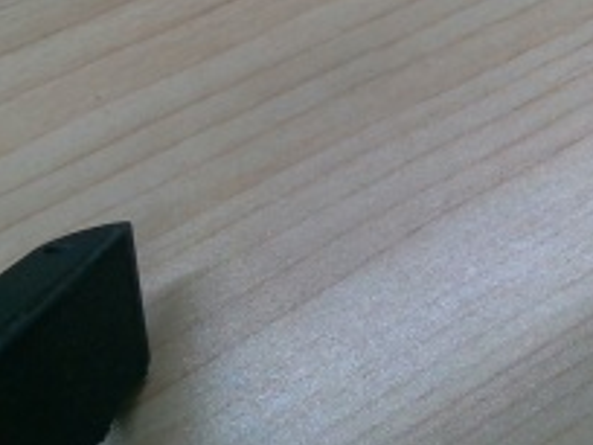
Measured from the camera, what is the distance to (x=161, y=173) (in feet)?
0.47

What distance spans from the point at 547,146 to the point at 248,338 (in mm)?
75

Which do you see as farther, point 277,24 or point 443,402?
point 277,24

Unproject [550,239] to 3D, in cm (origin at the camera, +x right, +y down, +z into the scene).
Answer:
(5.2, 0.4, 12.3)

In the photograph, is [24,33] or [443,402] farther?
[24,33]

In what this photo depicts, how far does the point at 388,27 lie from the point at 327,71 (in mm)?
20

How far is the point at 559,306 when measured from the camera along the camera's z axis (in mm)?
117

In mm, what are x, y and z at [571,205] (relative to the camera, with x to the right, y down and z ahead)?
(57, -4, 126)

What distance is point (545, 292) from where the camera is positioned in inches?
4.65

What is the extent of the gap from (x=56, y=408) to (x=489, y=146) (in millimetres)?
99

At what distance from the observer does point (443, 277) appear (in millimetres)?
123

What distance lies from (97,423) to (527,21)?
128mm

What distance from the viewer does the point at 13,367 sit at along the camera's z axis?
6.5 cm

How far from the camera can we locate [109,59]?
16.0cm

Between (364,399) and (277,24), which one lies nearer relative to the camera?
(364,399)

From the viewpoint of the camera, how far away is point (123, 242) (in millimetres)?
89

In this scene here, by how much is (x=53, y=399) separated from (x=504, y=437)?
7.4cm

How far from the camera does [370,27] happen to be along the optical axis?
15.4 centimetres

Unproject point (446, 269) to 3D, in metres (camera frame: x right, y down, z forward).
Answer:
(0.030, 0.009, 0.123)

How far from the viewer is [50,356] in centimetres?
7.1

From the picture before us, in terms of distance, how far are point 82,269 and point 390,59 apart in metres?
0.10
